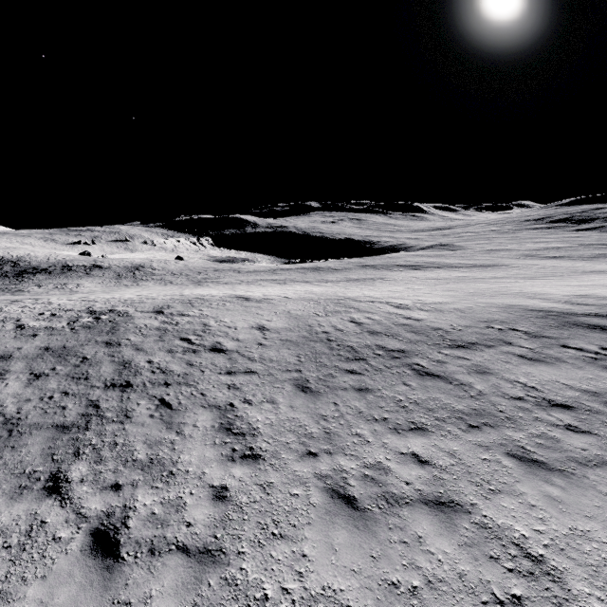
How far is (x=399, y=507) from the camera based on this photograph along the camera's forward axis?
547 centimetres

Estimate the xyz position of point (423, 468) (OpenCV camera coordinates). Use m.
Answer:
(2.51, 3.44, 6.35)

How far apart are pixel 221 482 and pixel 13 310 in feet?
76.0

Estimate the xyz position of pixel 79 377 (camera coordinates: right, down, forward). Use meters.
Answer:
(-8.05, 2.64, 10.90)

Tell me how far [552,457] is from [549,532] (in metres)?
2.08

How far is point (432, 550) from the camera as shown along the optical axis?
472cm

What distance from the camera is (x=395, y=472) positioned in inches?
246

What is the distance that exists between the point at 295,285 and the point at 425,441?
3029cm

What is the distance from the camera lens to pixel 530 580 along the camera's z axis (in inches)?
167

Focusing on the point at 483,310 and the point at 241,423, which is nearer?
the point at 241,423

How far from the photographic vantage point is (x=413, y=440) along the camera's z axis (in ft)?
23.6

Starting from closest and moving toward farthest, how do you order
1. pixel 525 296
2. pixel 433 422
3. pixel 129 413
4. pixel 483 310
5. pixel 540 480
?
pixel 540 480 < pixel 433 422 < pixel 129 413 < pixel 483 310 < pixel 525 296

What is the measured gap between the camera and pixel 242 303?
2158 cm

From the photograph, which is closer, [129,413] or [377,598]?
[377,598]

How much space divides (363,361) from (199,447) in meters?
6.32

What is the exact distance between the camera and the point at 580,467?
20.2ft

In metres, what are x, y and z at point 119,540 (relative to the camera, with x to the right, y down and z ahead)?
(-3.10, 4.00, 5.13)

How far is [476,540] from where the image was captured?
4840 millimetres

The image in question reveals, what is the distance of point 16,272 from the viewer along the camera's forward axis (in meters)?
62.5

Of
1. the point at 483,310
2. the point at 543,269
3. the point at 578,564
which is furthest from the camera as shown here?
the point at 543,269

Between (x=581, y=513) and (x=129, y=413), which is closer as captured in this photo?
(x=581, y=513)

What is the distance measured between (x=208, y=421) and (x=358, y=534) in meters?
4.74

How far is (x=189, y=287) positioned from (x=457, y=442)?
36.8 meters
